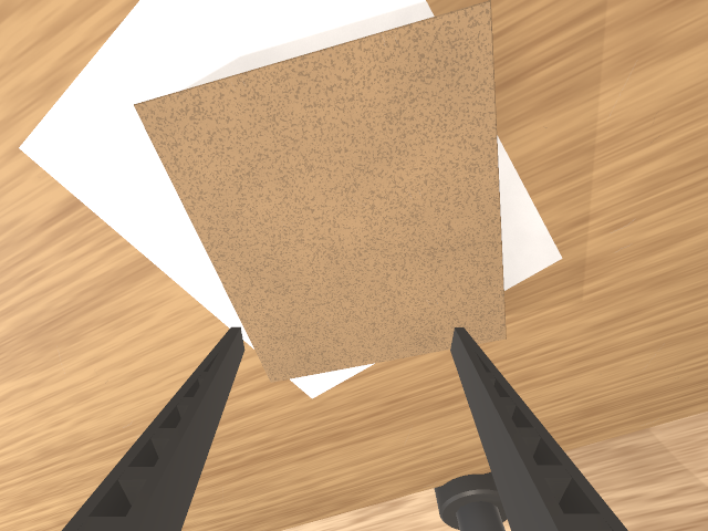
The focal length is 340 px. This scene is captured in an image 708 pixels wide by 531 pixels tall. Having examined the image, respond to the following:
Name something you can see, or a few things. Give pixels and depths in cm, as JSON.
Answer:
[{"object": "box", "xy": [349, 194], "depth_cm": 21.6}]

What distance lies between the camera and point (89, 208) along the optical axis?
0.254 meters

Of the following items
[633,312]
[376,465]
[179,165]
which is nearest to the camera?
[179,165]

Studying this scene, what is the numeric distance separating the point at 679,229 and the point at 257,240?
321mm

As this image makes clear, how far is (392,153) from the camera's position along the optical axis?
0.205 metres

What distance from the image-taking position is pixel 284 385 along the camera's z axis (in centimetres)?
34.0

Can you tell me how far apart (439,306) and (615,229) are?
0.150 m

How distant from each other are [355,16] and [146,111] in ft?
0.436

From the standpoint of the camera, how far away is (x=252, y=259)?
238 mm

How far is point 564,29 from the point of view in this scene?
0.666 ft

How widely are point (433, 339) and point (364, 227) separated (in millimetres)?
111

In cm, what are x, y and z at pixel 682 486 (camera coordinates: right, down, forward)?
(42.0, 28.3, 43.5)

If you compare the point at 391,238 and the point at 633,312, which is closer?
the point at 391,238

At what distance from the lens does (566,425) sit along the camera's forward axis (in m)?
0.370

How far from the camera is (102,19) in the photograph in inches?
7.88

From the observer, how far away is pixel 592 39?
20.5 cm

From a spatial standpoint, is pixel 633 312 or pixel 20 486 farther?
pixel 20 486

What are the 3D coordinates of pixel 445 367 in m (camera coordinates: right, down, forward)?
(0.089, 0.099, 0.330)
